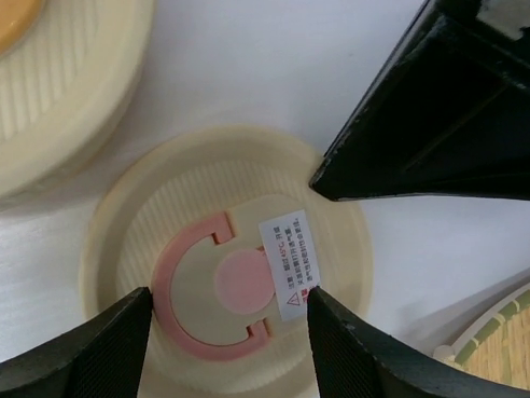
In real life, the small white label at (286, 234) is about 0.04 metres long.
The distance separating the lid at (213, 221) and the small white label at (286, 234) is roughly 0.03 metres.
